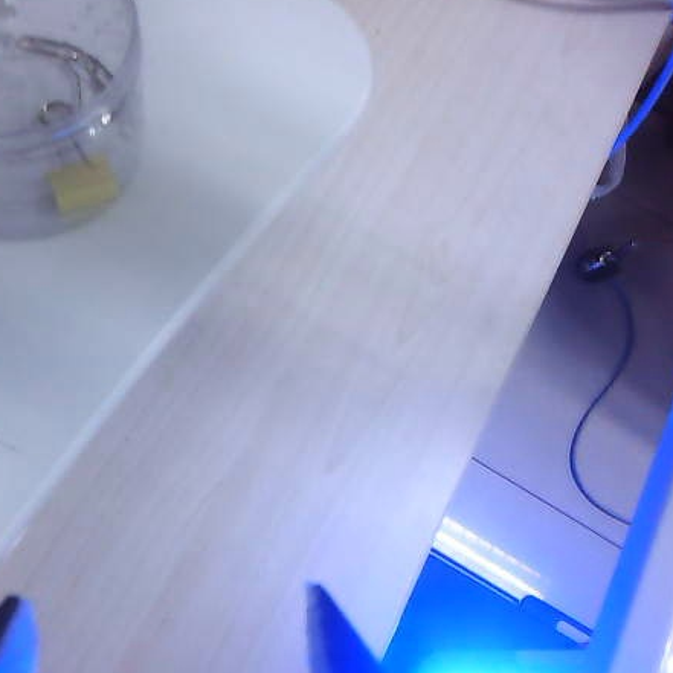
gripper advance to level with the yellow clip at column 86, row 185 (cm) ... 19.0
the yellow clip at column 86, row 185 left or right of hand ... left
